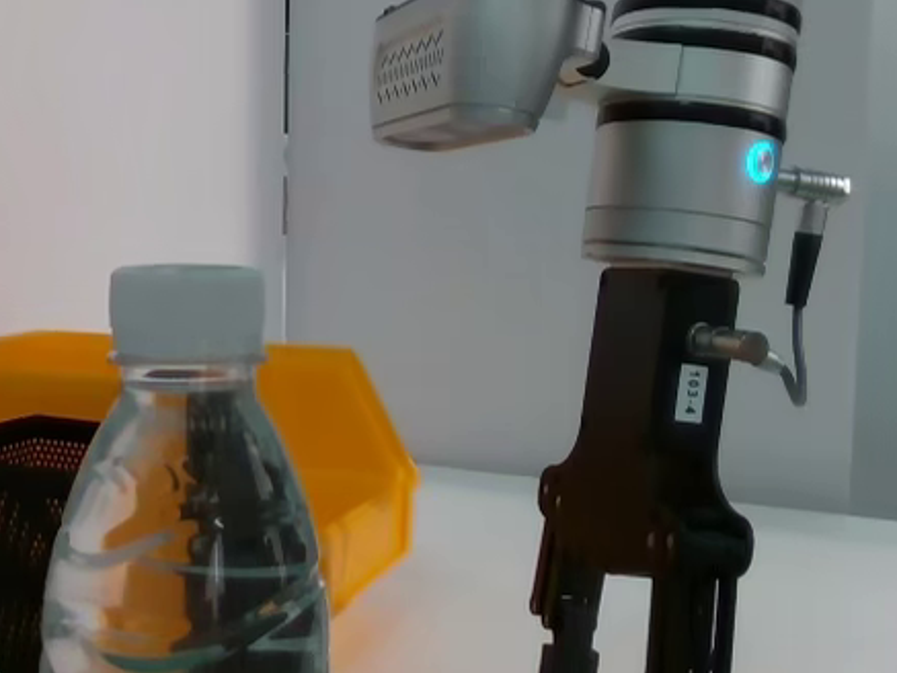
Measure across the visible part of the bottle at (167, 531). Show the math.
Actual size ≈ 5.0 cm
Endpoints: (60, 531), (313, 531)
Size in the image = 313 - 60 = 253 px
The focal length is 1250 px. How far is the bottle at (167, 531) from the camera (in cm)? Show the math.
Depth = focal length · actual size / size in the image = 1250 · 5.0 / 253 = 24.7 cm
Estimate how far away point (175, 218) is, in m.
0.836
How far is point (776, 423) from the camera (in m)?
0.842
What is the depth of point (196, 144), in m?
0.856
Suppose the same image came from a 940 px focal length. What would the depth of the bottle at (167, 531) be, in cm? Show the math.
Depth = focal length · actual size / size in the image = 940 · 5.0 / 253 = 18.6 cm
